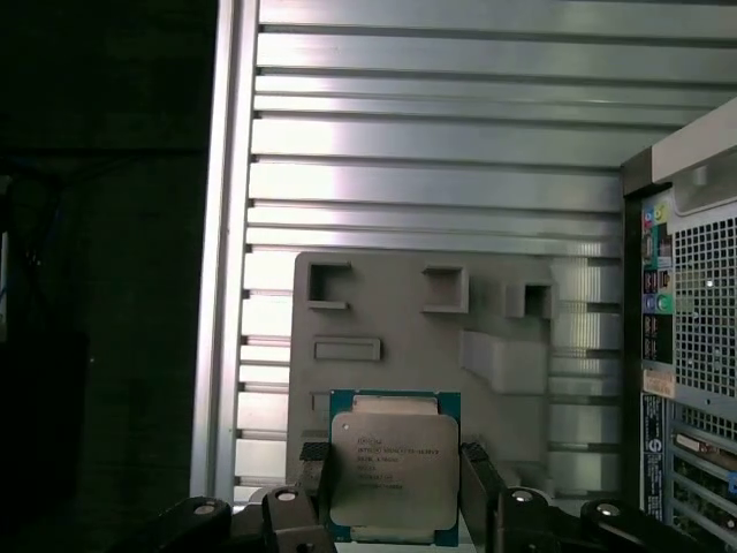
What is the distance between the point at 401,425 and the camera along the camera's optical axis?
0.152 m

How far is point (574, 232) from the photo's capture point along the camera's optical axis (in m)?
0.394

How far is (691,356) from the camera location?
1.042 feet

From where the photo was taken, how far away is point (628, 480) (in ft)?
1.209

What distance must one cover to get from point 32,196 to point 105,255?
0.228 m

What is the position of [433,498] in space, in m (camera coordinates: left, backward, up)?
(-0.022, -0.149, -0.071)

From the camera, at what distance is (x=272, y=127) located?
1.324 ft

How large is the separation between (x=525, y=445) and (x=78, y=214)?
50.99 inches

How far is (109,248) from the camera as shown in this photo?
1.231 m

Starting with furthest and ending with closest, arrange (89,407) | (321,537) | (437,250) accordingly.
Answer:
(89,407)
(437,250)
(321,537)

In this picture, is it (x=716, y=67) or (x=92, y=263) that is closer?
(x=716, y=67)

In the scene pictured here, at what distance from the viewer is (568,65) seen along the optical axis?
402 millimetres

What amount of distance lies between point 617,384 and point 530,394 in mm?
192

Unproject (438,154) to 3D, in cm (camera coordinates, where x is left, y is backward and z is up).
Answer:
(-6.3, -39.9, 11.0)

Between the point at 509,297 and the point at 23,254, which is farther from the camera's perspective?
the point at 23,254

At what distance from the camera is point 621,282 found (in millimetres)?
391

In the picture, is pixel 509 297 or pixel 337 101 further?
pixel 337 101

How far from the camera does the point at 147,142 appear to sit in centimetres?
123.8

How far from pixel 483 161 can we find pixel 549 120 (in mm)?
70

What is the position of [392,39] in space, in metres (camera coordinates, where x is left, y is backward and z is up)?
(-0.023, -0.405, 0.215)

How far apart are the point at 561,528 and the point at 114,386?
1330 millimetres

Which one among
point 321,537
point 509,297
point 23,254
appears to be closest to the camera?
point 321,537

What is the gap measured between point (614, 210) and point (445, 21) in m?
0.224
